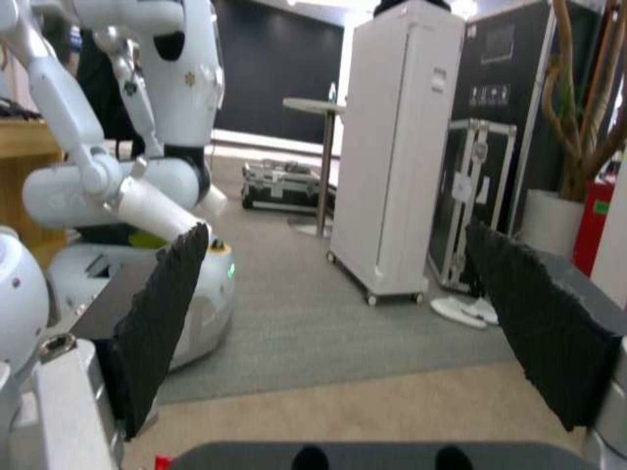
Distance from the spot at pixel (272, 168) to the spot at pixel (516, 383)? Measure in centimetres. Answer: 225 cm.
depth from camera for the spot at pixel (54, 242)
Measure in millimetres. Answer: 1353 mm.
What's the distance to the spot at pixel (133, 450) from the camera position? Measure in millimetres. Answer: 729 mm.
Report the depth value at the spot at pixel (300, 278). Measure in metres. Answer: 1.68 m.
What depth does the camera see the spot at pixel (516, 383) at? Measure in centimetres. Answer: 115 cm.
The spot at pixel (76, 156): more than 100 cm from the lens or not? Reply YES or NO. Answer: NO.
